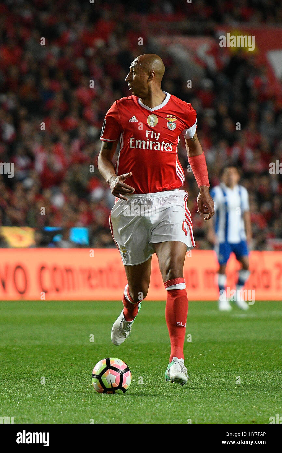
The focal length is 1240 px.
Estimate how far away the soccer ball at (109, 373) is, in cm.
823.4
